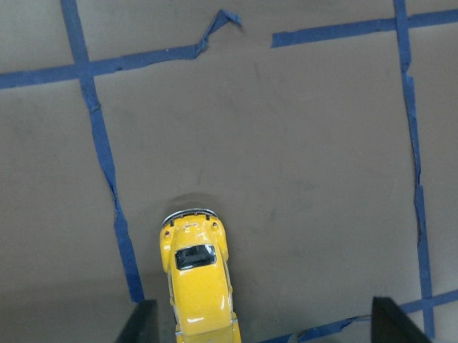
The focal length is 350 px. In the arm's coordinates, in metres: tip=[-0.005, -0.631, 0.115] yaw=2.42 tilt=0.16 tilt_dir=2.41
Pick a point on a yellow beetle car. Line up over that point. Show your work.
Yellow beetle car: at (194, 252)
Where the gripper would land: (229, 241)
Gap right in the picture ≈ -0.029 m
Gap up in the picture ≈ 0.004 m
Picture right, in the arm's axes = (cos(yaw), sin(yaw)) = (cos(2.42), sin(2.42)) = (-0.751, 0.661)
Picture up, in the arm's axes = (-sin(yaw), cos(yaw)) = (-0.661, -0.751)
Move = gap right × picture right + gap up × picture up = -0.029 × (-0.751, 0.661) + 0.004 × (-0.661, -0.751) = (0.019, -0.022) m
Goal = tip + move = (-0.005, -0.631) + (0.019, -0.022) = (0.014, -0.653) m
Distance to move = √(0.019² + (-0.022)²) = 0.029 m
Lined up already (within 0.02 m)? 0.029 ≥ 0.02, so no
